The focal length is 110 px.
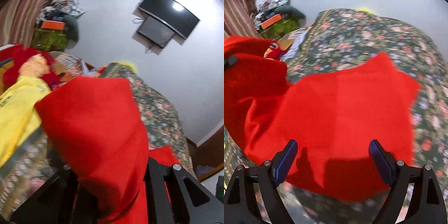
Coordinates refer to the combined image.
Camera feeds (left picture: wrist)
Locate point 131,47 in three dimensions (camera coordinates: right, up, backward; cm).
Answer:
(24.1, 83.8, -117.9)

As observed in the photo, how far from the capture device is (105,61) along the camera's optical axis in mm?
1374

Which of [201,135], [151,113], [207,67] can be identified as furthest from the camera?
[201,135]

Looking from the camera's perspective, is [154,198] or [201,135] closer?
[154,198]

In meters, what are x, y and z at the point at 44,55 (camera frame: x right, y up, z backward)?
(-0.330, 0.263, -0.372)

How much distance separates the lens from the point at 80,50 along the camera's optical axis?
135.0 centimetres

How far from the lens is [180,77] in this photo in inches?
47.20

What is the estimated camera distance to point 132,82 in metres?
0.610

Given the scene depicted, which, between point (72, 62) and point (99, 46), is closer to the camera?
point (72, 62)

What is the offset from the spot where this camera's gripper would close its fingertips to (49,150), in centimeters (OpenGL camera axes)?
(-16.4, -5.7, -7.8)

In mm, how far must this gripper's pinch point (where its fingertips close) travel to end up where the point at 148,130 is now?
328

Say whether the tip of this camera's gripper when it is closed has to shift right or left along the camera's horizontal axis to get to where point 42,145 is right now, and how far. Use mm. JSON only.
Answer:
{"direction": "left", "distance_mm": 179}

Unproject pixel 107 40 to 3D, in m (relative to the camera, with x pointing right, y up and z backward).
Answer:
(-0.080, 0.957, -1.197)

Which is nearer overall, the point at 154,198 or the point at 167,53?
the point at 154,198

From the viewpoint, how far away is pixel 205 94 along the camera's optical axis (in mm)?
1177

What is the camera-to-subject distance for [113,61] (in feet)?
4.441

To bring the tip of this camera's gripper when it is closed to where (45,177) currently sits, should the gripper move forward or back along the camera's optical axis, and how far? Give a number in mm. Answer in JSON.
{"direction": "forward", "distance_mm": 23}

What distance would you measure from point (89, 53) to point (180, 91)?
4.804 ft

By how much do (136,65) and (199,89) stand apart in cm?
103.7

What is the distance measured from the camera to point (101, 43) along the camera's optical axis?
1234 millimetres

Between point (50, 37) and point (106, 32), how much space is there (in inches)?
29.16

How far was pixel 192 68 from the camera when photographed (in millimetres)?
1065

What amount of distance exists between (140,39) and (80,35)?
0.872m

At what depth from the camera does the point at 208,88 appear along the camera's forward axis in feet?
3.619

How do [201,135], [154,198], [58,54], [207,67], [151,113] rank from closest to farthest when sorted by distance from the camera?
1. [154,198]
2. [151,113]
3. [58,54]
4. [207,67]
5. [201,135]

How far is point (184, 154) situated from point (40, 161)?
0.716 metres

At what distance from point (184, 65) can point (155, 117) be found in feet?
3.671
